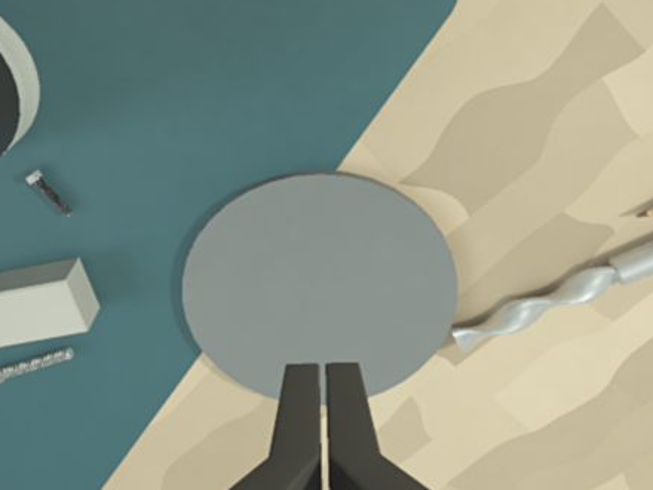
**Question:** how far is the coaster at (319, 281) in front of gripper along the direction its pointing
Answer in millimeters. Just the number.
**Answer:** 101

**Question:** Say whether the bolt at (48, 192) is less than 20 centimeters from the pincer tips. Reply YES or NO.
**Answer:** YES

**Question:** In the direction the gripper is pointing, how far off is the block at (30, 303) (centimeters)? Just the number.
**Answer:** 9.0

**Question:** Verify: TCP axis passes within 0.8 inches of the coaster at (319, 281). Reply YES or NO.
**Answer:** NO

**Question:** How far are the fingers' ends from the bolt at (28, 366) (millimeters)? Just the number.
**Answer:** 164

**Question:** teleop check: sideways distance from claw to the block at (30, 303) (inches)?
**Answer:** 3.7 left

